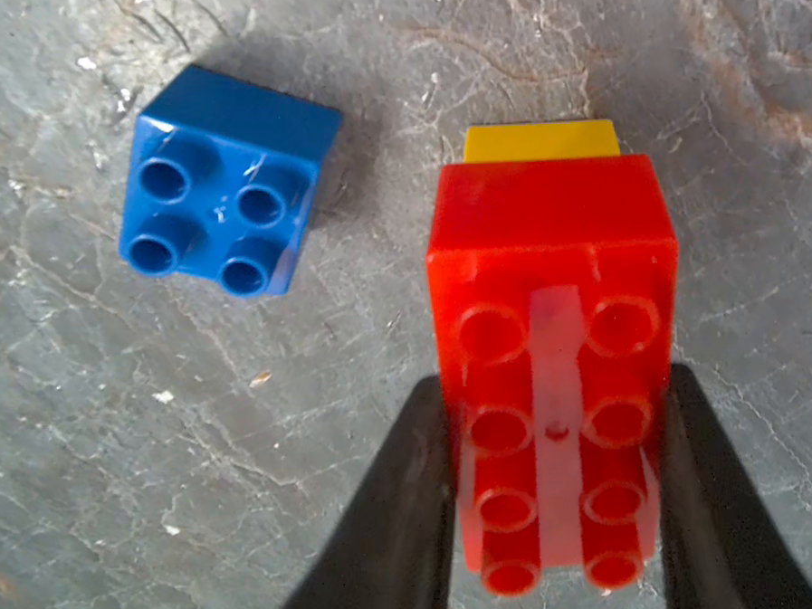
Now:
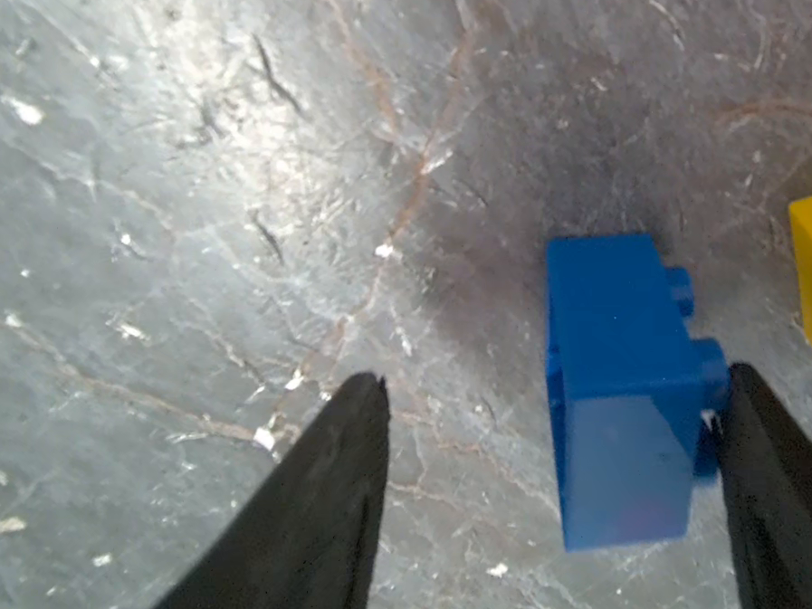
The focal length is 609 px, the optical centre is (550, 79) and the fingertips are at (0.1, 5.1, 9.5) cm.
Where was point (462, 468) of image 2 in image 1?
[138, 289]
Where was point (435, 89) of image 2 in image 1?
out of view
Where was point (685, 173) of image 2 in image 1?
[370, 74]
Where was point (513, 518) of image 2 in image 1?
[183, 349]
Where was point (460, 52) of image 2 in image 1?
out of view
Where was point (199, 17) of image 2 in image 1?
out of view
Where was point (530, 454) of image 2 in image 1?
[204, 292]
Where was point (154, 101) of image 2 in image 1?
out of view
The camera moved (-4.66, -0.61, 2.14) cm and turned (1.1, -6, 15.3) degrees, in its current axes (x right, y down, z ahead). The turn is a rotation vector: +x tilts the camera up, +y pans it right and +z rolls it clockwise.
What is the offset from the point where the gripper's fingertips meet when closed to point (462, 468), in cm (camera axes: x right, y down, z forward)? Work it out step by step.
Match in image 1: (138, 289)
Lens distortion: small
Corrected for the turn = (138, 289) rotated by (-1.1, 6, -15.3) degrees = (288, 378)
Shift in x = 288 - 462 = -174 px
Pixels from centre = 288 - 550 = -262 px
Depth = (focal length * move right - pixels from centre * move ahead) / shift = (609 * (-4.66) - (-262) * 2.14) / (-174) = (-2837.94 - (-560.68)) / (-174) = -2277.26 / (-174) = 13.1 cm
Right of the camera ≈ -1.9 cm
Down from the camera ≈ 7.8 cm
Offset = (right, down, depth) - fingertips = (-1.9, 7.8, 13.1) - (0.1, 5.1, 9.5) = (-2.0, 2.7, 3.6) cm
Would closing now pinch that exact spot? no
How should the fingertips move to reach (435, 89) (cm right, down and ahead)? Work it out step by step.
Match in image 1: out of view, so can't triangulate
Estimated depth ≈ 9.7 cm
Right of the camera = (x - centre x) * depth / focal length = (435 - 550) * 9.7 / 609 = -1.8 cm
Down from the camera = (y - centre y) * depth / focal length = (89 - 79) * 9.7 / 609 = 0.2 cm
Offset = (right, down, depth) - fingertips = (-1.8, 0.2, 9.7) - (0.1, 5.1, 9.5) = (-1.9, -4.9, 0.2) cm
Would closing now pinch that exact spot? no
